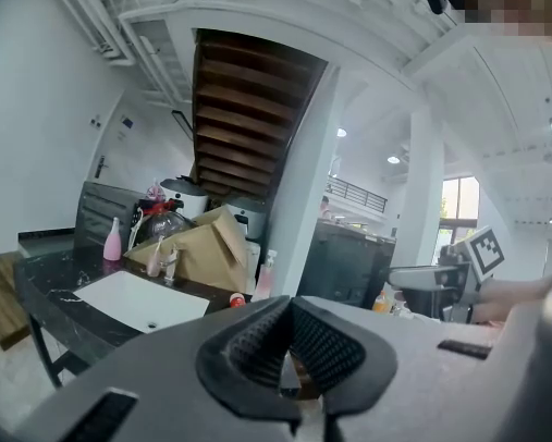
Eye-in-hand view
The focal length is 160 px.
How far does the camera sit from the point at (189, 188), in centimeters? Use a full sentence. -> The point at (189, 188) has a depth from the camera of 161.0 cm.
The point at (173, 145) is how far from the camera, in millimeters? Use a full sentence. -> Looking through the camera, the point at (173, 145) is about 3334 mm away.
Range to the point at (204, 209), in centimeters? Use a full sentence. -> The point at (204, 209) has a depth from the camera of 185.5 cm.
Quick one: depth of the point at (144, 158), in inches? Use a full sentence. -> The point at (144, 158) lies at roughly 102.2 in from the camera.
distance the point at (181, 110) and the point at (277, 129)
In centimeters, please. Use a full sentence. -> The estimated distance from the point at (277, 129) to the point at (181, 110) is 195.7 cm.
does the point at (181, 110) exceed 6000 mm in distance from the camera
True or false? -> false
